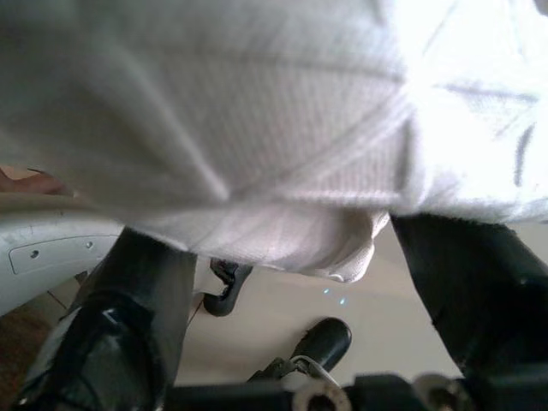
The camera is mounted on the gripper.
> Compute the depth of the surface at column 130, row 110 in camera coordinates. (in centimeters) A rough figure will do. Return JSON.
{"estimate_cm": 7}
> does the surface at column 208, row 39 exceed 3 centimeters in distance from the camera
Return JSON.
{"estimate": true}
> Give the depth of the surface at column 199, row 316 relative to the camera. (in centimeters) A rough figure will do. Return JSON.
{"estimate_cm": 69}
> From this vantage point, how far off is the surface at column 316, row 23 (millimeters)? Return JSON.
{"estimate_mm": 60}
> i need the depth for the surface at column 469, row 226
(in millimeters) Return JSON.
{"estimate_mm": 69}
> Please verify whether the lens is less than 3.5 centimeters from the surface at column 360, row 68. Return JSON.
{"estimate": false}
